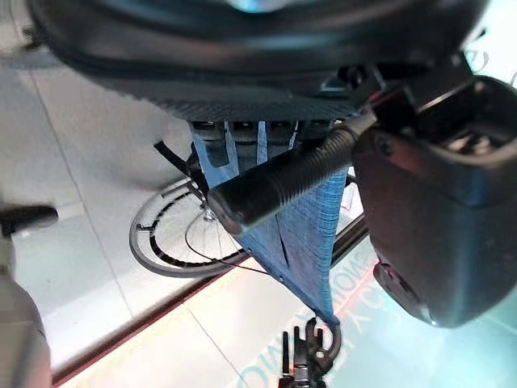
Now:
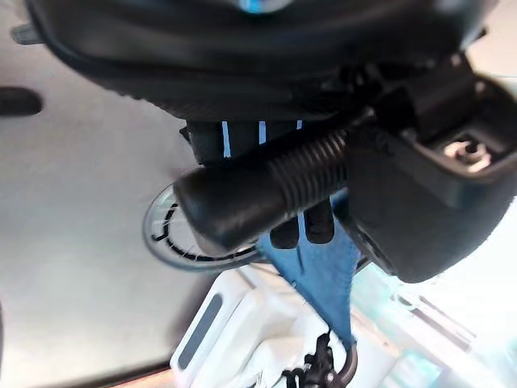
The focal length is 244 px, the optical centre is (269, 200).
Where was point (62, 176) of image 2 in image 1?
[35, 196]
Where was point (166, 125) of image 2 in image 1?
[142, 140]
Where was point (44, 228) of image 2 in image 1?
[17, 250]
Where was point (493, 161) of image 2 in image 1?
on the gripper
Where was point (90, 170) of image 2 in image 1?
[64, 189]
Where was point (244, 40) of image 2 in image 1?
on the gripper
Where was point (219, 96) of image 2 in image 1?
on the gripper
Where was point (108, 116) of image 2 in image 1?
[82, 134]
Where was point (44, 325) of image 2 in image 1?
hidden
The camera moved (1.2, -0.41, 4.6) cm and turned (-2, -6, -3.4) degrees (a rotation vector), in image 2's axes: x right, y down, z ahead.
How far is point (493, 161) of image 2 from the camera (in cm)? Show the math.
In image 1: it moves with the camera, so can't triangulate
Estimated depth ≈ 5.1 cm
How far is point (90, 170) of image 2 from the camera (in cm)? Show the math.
In image 1: (64, 189)
Lens distortion: small
Corrected for the turn = (64, 189) rotated by (2, 6, 3.4) degrees = (105, 171)
Disparity in x = 105 - 90 = 15 px
Pixels from centre = 105 - 269 = -164 px
Depth = (focal length * move right - pixels from centre * move ahead) / disparity = (244 * 1.2 - (-164) * 4.6) / 15 = (292.8 - (-754.4)) / 15 = 1047.2 / 15 = 69.8 cm
